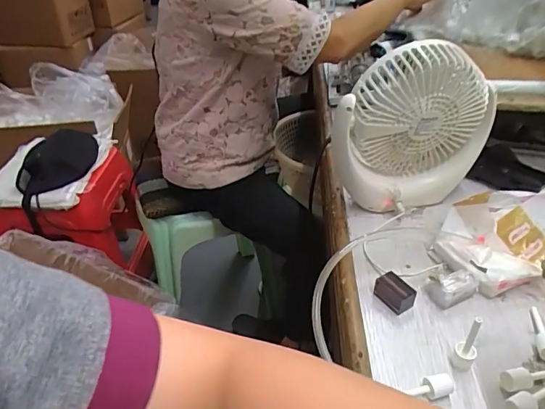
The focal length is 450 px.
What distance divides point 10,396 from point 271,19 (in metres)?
0.71

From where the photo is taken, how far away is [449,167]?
0.60m

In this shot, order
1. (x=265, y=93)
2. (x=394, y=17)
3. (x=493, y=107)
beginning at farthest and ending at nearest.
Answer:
1. (x=265, y=93)
2. (x=394, y=17)
3. (x=493, y=107)

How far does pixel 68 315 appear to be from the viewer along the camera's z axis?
180mm

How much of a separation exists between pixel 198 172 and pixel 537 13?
0.68 metres

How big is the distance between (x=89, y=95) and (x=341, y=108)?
114.6 centimetres

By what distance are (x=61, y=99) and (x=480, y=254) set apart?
1488 mm

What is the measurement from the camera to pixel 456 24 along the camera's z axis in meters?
0.78

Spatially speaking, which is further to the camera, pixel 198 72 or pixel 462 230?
pixel 198 72

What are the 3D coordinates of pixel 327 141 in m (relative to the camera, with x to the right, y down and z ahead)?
(0.092, -0.105, 0.750)

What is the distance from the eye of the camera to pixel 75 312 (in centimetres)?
18.2

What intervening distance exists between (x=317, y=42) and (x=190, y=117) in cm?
30.1

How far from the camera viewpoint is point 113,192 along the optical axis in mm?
1372

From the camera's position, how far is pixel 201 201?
104.6cm

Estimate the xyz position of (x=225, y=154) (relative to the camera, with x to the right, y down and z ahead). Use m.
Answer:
(-0.099, -0.105, 0.956)

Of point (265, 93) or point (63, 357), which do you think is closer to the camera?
point (63, 357)

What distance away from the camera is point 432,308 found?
489 mm

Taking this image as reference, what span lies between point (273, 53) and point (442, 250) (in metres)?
0.46

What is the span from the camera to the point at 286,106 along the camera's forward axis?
50.96 inches

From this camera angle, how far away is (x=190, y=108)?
0.92 metres

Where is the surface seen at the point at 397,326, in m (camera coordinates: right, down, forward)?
(0.131, 0.128, 0.474)

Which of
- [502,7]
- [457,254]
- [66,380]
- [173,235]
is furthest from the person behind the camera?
[173,235]

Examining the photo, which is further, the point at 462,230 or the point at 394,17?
the point at 394,17
